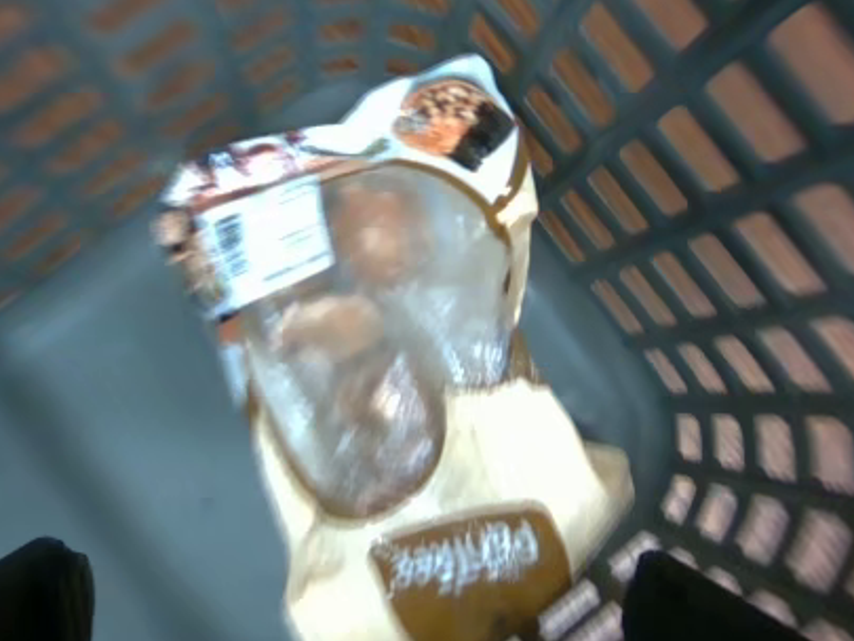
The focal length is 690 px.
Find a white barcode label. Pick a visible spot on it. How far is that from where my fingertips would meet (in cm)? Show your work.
Where the fingertips would meet: pixel (346, 581), depth ≈ 9.5 cm
White barcode label: pixel (262, 232), depth ≈ 25.7 cm
Ahead = object depth − fingertip depth = 25.7 − 9.5 = 16.2 cm
Right of the fingertips ≈ -3.3 cm
Down from the fingertips ≈ -7.4 cm
Total distance = √(ahead² + right² + down²) = √(16.2² + (-3.3)² + (-7.4)²) = 18.1 cm
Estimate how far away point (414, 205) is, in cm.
24.9
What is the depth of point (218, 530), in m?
0.29
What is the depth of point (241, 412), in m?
0.29
